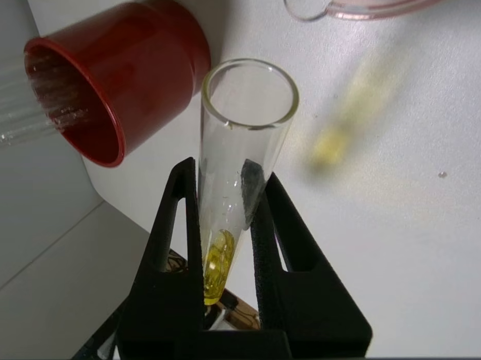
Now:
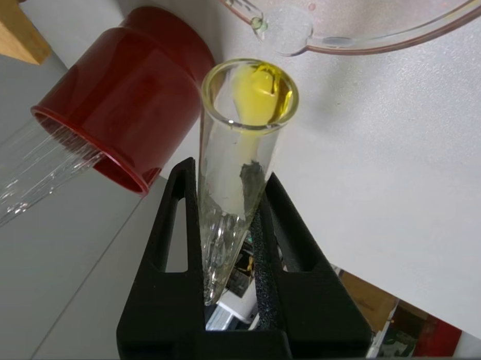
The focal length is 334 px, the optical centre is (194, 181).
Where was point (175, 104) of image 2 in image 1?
[173, 85]
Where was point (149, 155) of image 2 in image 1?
[139, 121]
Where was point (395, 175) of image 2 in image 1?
[352, 199]
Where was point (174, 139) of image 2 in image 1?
[163, 119]
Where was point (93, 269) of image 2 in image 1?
[7, 289]
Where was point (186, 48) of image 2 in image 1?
[192, 42]
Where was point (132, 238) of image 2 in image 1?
[60, 263]
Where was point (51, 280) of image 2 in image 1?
out of view
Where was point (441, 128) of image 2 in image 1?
[401, 147]
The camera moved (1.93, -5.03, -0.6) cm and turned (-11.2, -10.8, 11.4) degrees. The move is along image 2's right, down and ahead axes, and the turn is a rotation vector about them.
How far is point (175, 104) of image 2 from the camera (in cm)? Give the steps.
Same point in image 1: (173, 85)
Lens distortion: small
Without the rotation = (173, 85) rotated by (11.2, 10.8, -11.4) degrees = (210, 10)
Shift in y = 10 - 104 = -94 px
Pixels from centre = 10 - 181 = -171 px
Depth = (focal length * move down - pixels from centre * move ahead) / shift = (334 * (-5.03) - (-171) * (-0.6)) / (-94) = (-1680.02 - 102.6) / (-94) = -1782.62 / (-94) = 19.0 cm
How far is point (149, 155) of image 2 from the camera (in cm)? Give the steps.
Same point in image 1: (139, 121)
Lens distortion: small
Without the rotation = (139, 121) rotated by (11.2, 10.8, -11.4) degrees = (183, 59)
Shift in y = 59 - 155 = -96 px
Pixels from centre = 59 - 181 = -122 px
Depth = (focal length * move down - pixels from centre * move ahead) / shift = (334 * (-5.03) - (-122) * (-0.6)) / (-96) = (-1680.02 - 73.2) / (-96) = -1753.22 / (-96) = 18.3 cm
